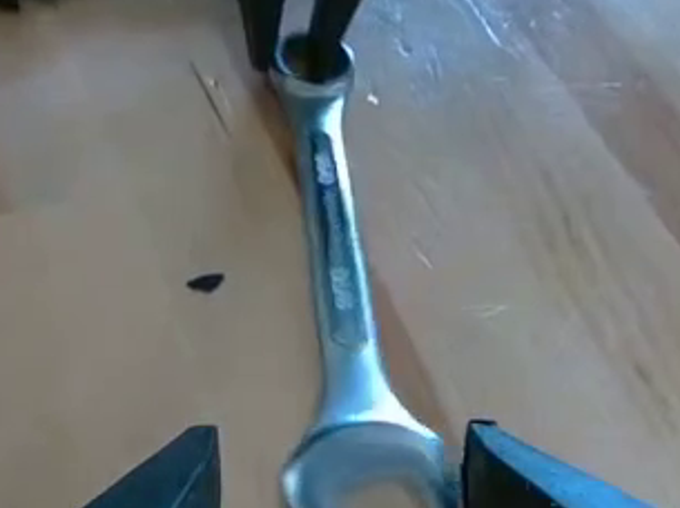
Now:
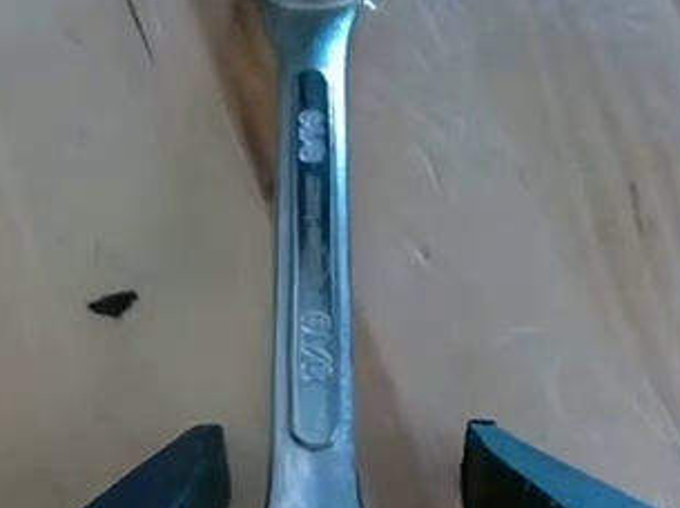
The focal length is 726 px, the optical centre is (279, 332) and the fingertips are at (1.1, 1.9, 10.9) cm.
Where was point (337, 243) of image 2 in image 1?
[350, 232]
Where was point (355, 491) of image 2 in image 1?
[381, 373]
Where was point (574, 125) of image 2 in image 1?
[520, 178]
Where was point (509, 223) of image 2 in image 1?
[482, 237]
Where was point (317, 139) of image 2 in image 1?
[329, 170]
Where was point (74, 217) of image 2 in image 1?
[172, 226]
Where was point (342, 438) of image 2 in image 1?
[368, 344]
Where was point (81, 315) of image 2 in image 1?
[181, 290]
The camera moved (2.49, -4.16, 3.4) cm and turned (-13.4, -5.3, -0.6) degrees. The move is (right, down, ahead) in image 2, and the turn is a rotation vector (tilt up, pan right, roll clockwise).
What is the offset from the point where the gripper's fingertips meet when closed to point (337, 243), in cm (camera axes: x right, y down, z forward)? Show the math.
Same point in image 1: (350, 232)
Lens distortion: small
Without the rotation = (350, 232) rotated by (13.4, 5.3, 0.6) degrees = (428, 48)
Disparity in y = 48 − 243 = -195 px
Pixels from centre = 48 − 332 = -284 px
Depth = (focal length × move down − pixels from centre × move ahead) ÷ disparity = (726 × (-4.16) − (-284) × 3.4) ÷ (-195) = (-3020.16 − (-965.6)) ÷ (-195) = -2054.56 ÷ (-195) = 10.5 cm
Right of the camera = (x − centre x) × depth ÷ focal length = (337 − 279) × 10.5 ÷ 726 = 0.8 cm
Down from the camera = (y − centre y) × depth ÷ focal length = (243 − 332) × 10.5 ÷ 726 = -1.3 cm
Offset = (right, down, depth) − fingertips = (0.8, -1.3, 10.5) − (1.1, 1.9, 10.9) = (-0.3, -3.2, -0.4) cm
If I closed now, would that point be between the fingertips? no
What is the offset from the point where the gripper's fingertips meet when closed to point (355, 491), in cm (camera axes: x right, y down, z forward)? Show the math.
Same point in image 1: (381, 373)
Lens distortion: small
Without the rotation = (381, 373) rotated by (13.4, 5.3, 0.6) degrees = (453, 202)
Disparity in y = 202 − 491 = -289 px
Pixels from centre = 202 − 332 = -130 px
Depth = (focal length × move down − pixels from centre × move ahead) ÷ disparity = (726 × (-4.16) − (-130) × 3.4) ÷ (-289) = (-3020.16 − (-442)) ÷ (-289) = -2578.16 ÷ (-289) = 8.9 cm
Right of the camera = (x − centre x) × depth ÷ focal length = (355 − 279) × 8.9 ÷ 726 = 0.9 cm
Down from the camera = (y − centre y) × depth ÷ focal length = (491 − 332) × 8.9 ÷ 726 = 1.9 cm
Offset = (right, down, depth) − fingertips = (0.9, 1.9, 8.9) − (1.1, 1.9, 10.9) = (-0.2, 0.0, -2.0) cm
If I closed now, would that point be between the fingertips? yes
